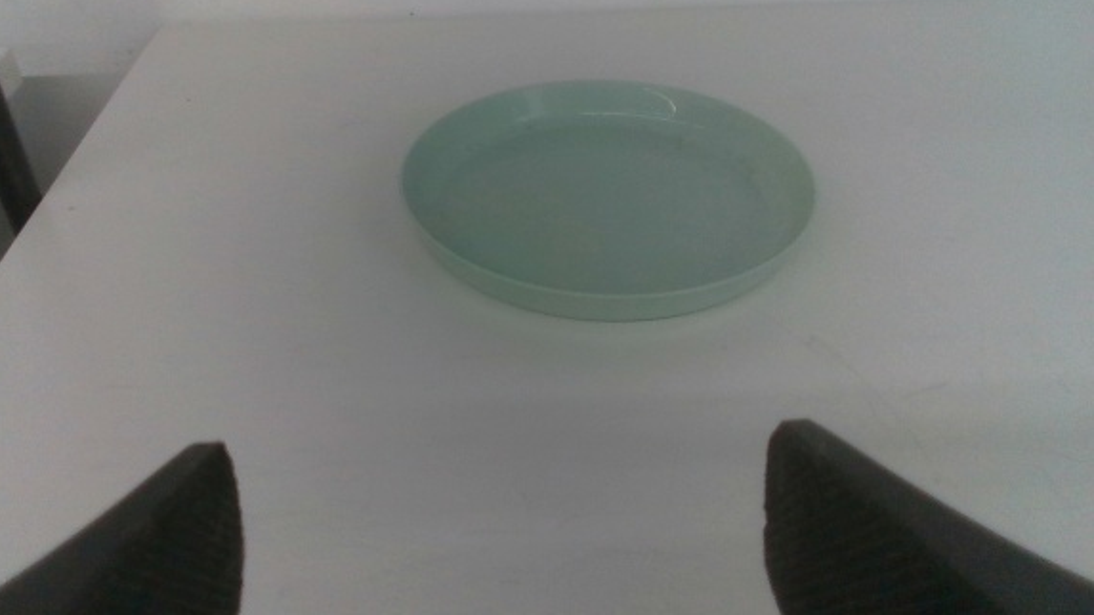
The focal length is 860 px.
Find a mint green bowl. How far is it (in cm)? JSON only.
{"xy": [608, 195], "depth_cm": 41.5}
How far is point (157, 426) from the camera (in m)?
0.307
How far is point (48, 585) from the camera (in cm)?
8.1
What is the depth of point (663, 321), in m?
0.345
